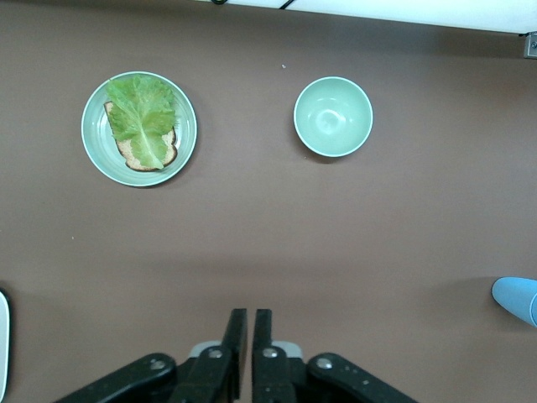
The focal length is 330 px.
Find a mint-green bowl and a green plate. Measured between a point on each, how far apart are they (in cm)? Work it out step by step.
Mint-green bowl: at (332, 107), depth ≈ 58.0 cm
Green plate: at (99, 143), depth ≈ 57.3 cm
Difference across the image ≈ 42.0 cm
Depth difference = 58.0 − 57.3 = 0.7 cm
Straight-line distance = √(difference across the image² + depth difference²) = √(42.0² + 0.7²) = 42.0 cm
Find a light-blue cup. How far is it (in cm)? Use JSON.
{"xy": [515, 293], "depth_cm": 56.2}
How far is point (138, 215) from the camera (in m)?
0.59
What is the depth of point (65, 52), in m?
0.58
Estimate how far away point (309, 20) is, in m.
0.59
